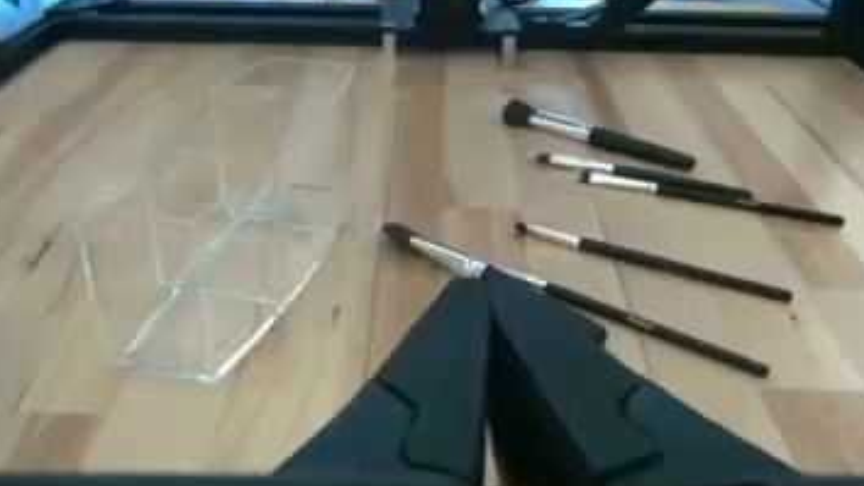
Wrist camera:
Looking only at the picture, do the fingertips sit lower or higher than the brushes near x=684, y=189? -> lower
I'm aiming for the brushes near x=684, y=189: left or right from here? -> right
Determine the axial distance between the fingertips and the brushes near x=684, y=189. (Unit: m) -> 0.35 m
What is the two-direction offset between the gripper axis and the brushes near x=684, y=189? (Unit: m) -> 0.15 m to the right, 0.11 m down
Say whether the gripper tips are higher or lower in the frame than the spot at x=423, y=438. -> higher
